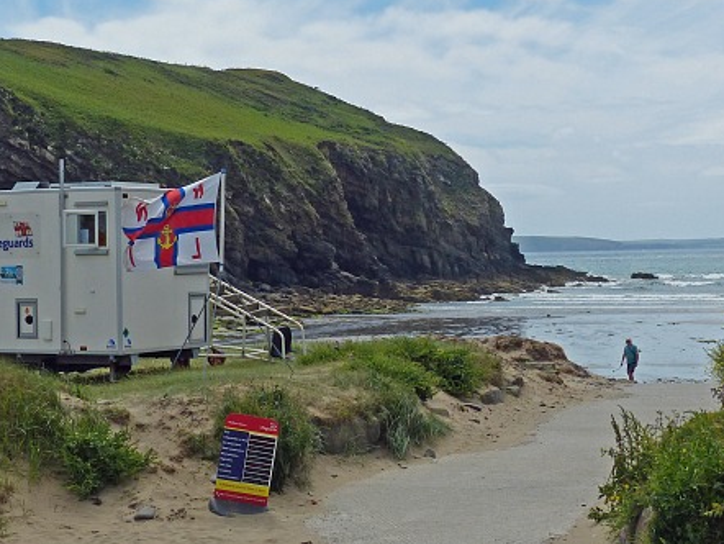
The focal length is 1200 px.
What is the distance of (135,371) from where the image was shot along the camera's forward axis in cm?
1964

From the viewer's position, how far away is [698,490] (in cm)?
741

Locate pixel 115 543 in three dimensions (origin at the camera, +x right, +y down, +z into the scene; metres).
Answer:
(-2.23, 2.46, 11.02)

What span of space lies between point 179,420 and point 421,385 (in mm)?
4961

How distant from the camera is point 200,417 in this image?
545 inches

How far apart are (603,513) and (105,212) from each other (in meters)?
11.2

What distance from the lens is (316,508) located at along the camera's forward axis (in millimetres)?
12541

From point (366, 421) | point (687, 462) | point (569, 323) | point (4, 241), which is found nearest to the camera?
point (687, 462)

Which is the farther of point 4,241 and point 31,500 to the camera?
point 4,241

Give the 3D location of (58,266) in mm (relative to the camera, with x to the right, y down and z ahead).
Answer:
(-4740, -91, 18923)

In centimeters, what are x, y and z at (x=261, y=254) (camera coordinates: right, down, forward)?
(-664, -114, 7948)

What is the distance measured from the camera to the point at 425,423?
1618 centimetres

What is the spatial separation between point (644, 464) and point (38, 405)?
22.0 ft

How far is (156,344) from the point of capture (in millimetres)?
19468

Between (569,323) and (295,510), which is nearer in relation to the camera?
(295,510)

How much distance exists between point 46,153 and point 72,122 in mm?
8970

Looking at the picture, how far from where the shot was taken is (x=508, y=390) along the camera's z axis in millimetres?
21047

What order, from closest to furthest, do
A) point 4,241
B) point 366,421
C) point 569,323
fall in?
point 366,421 → point 4,241 → point 569,323

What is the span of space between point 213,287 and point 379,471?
30.2ft

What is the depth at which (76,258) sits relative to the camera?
18.9 meters

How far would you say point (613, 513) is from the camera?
30.7 feet

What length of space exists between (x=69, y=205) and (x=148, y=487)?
7.78 metres

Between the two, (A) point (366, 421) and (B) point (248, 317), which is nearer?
(A) point (366, 421)
